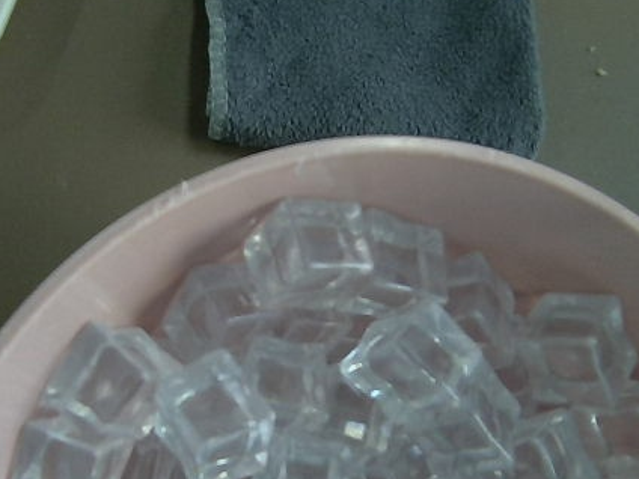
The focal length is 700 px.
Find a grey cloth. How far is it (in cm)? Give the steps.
Location: (330, 44)
Opposite edges: (210, 55), (537, 55)
Size in pixels = 537 - 210 = 327 px
Physical size: about 11.9 cm
Depth = focal length * physical size / size in pixels = 700 * 11.9 / 327 = 25.5 cm
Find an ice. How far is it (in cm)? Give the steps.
Location: (216, 422)
Opposite edges: (181, 369), (247, 475)
Size in pixels = sqrt((247 - 181)^2 + (475 - 369)^2) = 125 px
Physical size: about 3.0 cm
Depth = focal length * physical size / size in pixels = 700 * 3.0 / 125 = 16.8 cm
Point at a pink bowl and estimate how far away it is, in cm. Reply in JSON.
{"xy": [555, 234], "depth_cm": 17.1}
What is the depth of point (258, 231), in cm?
16.6
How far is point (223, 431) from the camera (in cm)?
16.8
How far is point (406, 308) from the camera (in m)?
0.179
